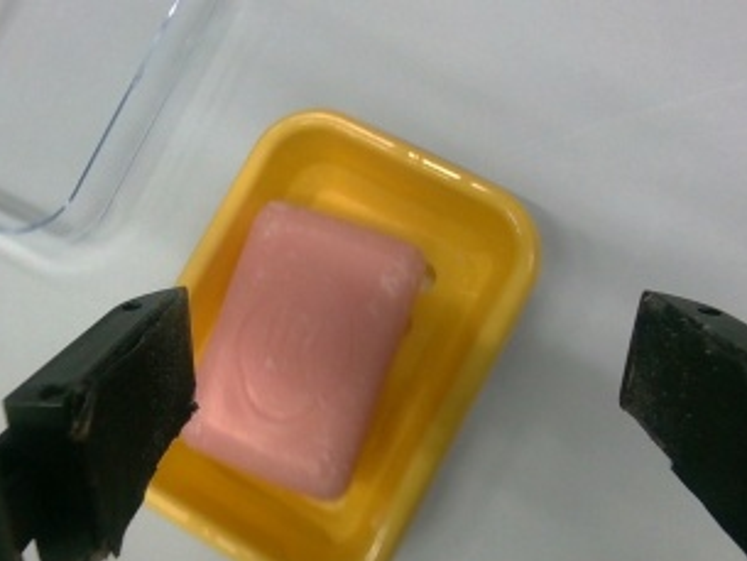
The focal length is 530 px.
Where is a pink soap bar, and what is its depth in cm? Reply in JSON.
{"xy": [324, 287], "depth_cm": 14.8}
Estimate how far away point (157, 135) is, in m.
0.204
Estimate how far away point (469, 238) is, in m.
0.171
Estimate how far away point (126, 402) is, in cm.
7.3
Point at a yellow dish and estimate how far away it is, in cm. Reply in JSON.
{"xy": [326, 165], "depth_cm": 17.5}
